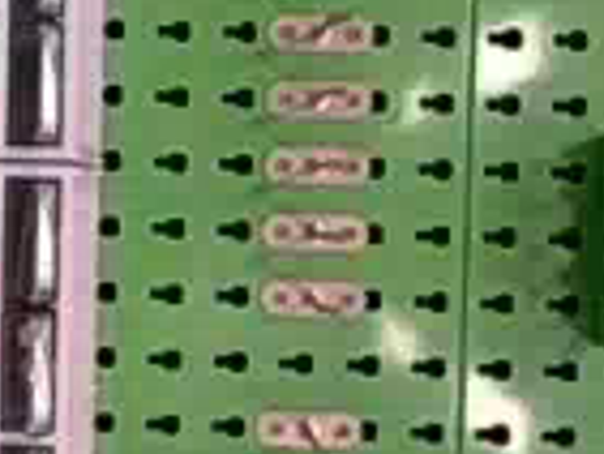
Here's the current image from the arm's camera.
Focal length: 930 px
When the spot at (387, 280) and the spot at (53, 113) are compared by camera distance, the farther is the spot at (387, 280).
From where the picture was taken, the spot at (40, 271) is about 52.7 cm away.
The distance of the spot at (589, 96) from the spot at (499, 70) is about 6.9 cm.
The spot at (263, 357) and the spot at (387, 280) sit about 10.9 cm from each other.
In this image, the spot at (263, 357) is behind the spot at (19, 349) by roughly 16.3 cm.
